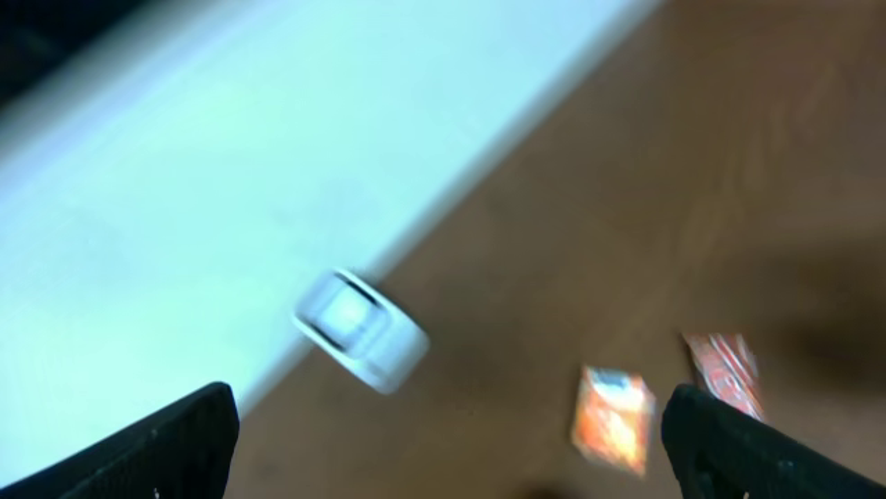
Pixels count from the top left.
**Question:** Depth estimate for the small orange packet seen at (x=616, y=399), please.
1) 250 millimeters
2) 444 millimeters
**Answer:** 2)

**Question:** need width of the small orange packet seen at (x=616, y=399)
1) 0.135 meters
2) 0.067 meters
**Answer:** 2)

